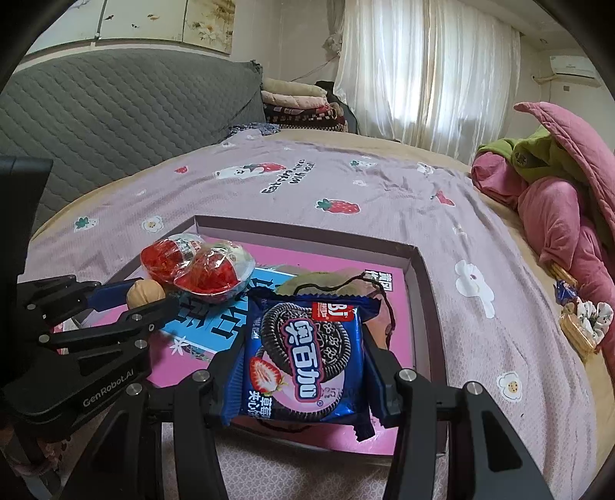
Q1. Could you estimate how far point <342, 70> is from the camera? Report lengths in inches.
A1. 72.5 inches.

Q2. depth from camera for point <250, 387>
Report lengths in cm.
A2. 8.6 centimetres.

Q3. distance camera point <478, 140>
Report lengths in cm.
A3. 188.4 centimetres.

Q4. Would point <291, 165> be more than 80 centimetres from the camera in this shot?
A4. No.

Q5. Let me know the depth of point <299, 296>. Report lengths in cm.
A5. 11.1 centimetres.

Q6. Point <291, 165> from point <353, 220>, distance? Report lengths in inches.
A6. 12.1 inches.

